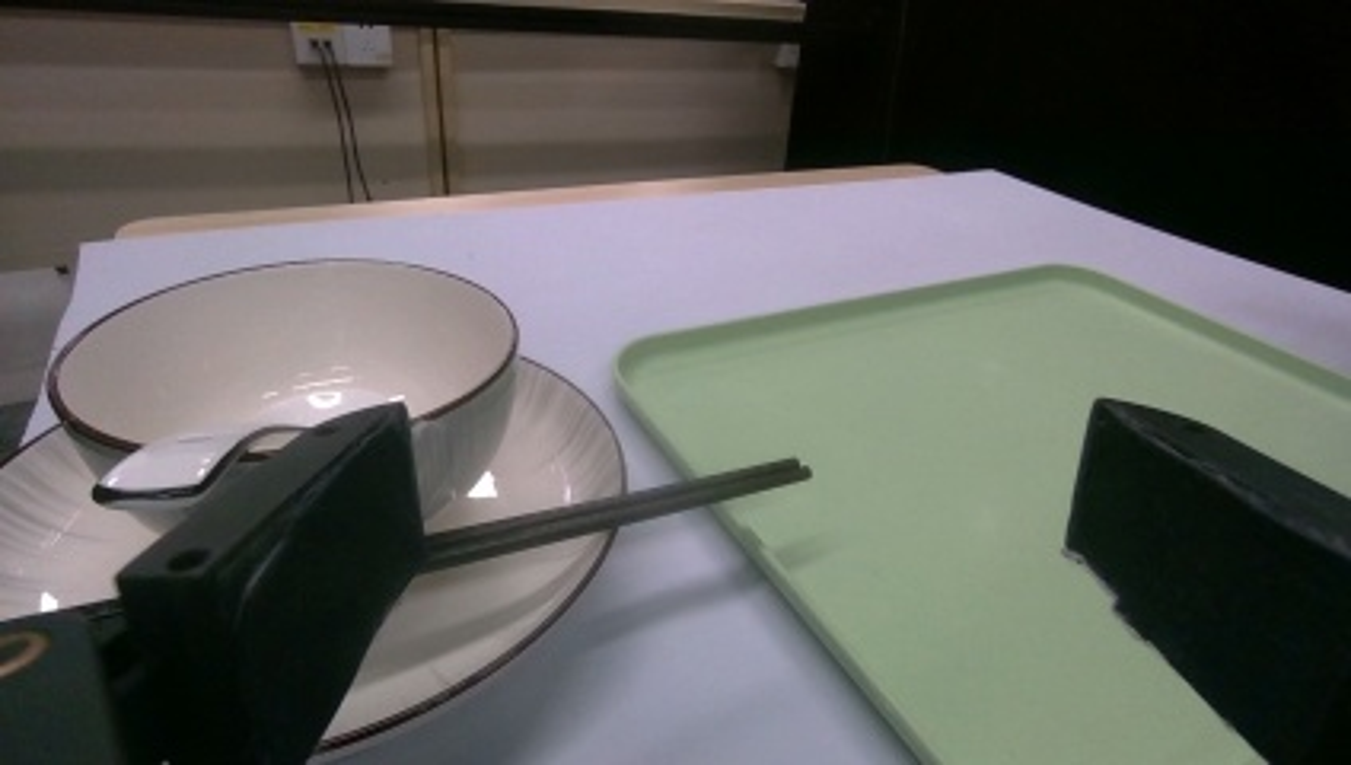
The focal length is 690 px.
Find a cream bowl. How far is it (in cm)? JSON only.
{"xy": [288, 342], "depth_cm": 23.4}
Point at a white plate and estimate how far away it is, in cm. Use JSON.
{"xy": [476, 610], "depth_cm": 20.1}
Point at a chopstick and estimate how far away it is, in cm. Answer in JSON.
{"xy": [485, 540], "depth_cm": 18.6}
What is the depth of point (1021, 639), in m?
0.218
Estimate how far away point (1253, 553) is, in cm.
6.5
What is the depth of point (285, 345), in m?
0.233
